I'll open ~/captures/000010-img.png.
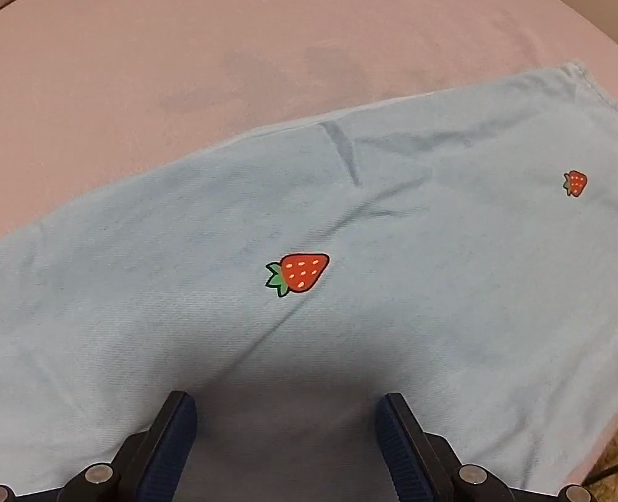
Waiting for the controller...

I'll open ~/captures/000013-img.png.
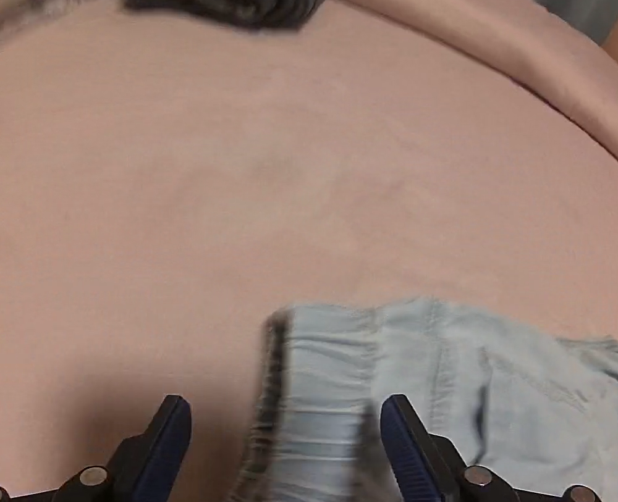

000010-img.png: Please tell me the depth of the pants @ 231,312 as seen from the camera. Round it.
0.11 meters

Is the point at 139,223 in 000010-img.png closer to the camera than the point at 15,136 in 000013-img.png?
yes

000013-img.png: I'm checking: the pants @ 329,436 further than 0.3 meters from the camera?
no

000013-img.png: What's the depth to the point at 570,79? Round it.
0.44 meters

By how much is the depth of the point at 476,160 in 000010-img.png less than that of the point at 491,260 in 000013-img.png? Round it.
0.08 meters

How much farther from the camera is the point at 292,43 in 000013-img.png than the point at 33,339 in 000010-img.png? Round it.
0.24 meters

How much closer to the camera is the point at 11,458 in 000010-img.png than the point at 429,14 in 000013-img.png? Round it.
0.36 meters

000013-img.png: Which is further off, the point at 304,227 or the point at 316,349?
the point at 304,227

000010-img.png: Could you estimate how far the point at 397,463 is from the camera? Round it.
0.09 meters

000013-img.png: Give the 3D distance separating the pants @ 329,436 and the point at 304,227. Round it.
0.11 meters

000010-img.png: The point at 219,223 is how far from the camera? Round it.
0.12 meters

